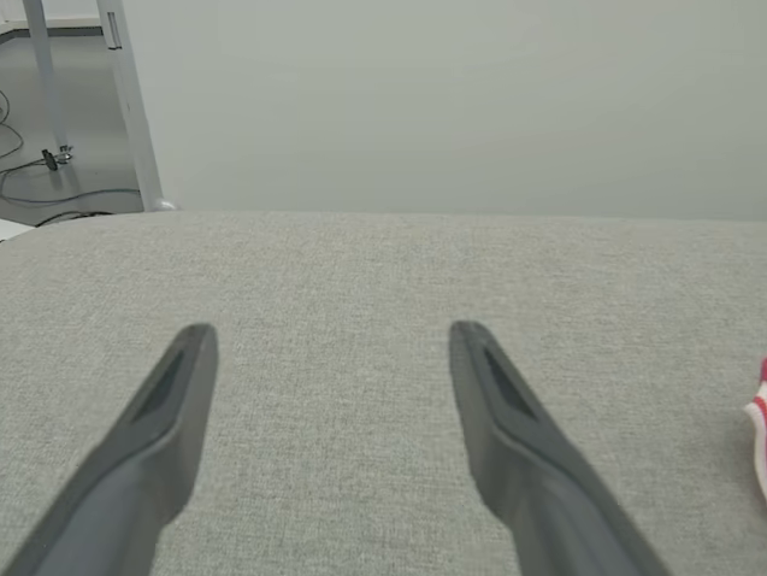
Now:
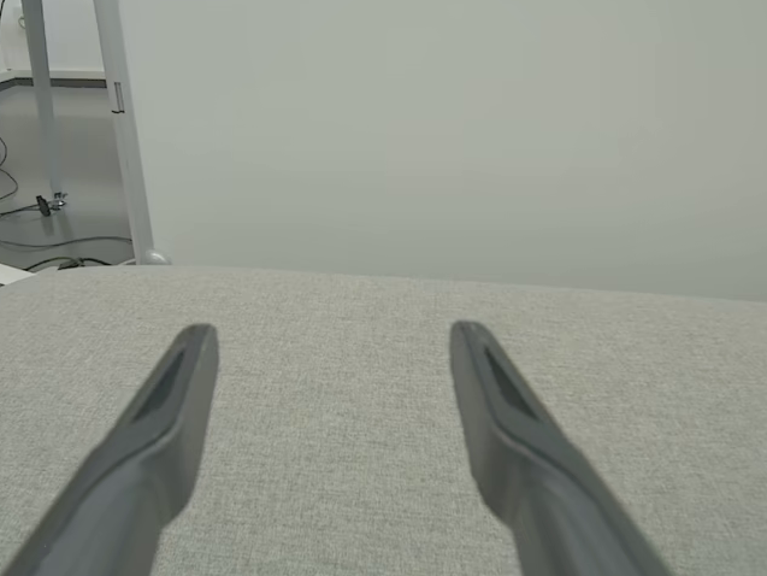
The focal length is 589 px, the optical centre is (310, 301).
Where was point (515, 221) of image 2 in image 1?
[552, 148]
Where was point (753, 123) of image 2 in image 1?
out of view
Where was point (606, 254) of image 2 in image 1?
[652, 182]
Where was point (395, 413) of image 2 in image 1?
[439, 365]
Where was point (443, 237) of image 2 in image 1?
[473, 170]
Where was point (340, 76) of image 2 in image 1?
out of view
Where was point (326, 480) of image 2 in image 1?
[366, 444]
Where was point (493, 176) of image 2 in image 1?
[527, 99]
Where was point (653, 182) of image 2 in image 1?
[706, 98]
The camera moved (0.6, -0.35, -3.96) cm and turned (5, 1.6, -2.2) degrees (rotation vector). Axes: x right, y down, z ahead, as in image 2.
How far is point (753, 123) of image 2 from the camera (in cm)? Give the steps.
Match in image 1: out of view, so can't triangulate
Estimated depth ≈ 55.5 cm
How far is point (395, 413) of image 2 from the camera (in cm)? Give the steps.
Match in image 1: (439, 365)
Lens distortion: small
With the camera's turn undone = (439, 365) rotated by (-5, -1.6, 2.2) degrees = (420, 422)
Disparity in x = 420 − 395 = 25 px
Pixels from centre = 420 − 310 = 110 px
Depth = (focal length × move right − pixels from centre × move ahead) / disparity = (589 × 0.6 − 110 × (-3.96)) / 25 = (353.4 − (-435.6)) / 25 = 789 / 25 = 31.6 cm
